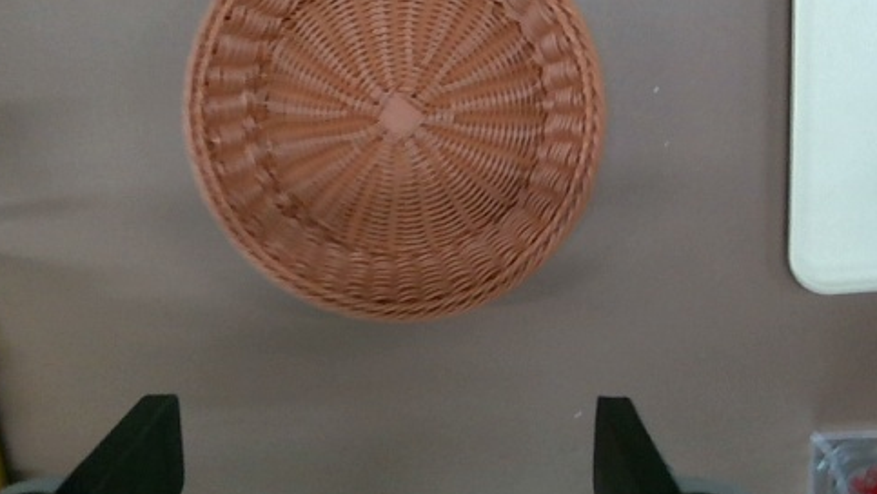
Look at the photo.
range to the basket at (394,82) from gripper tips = 0.39 m
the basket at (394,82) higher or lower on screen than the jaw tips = higher
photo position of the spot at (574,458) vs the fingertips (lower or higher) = lower
